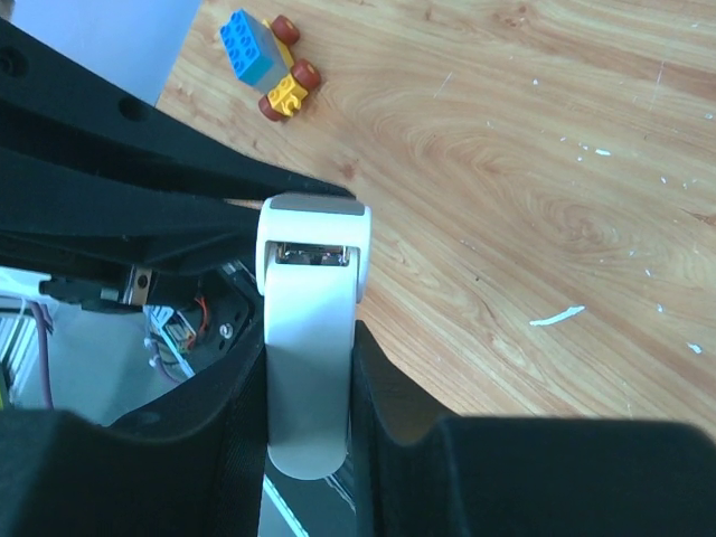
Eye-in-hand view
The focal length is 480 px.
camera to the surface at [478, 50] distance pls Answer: Roughly 36.3 cm.
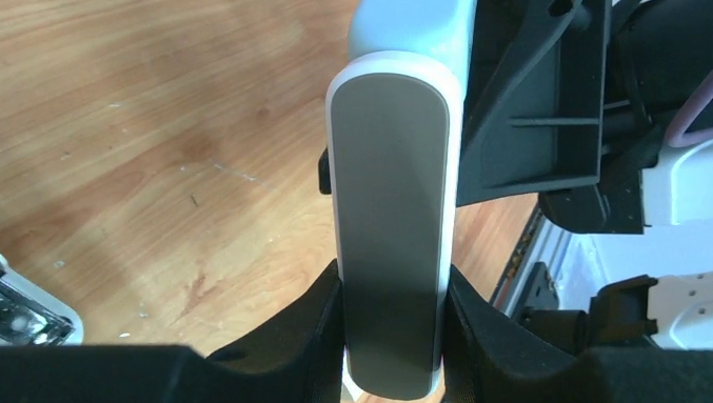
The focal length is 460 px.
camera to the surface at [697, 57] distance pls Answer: Roughly 20.0 cm.
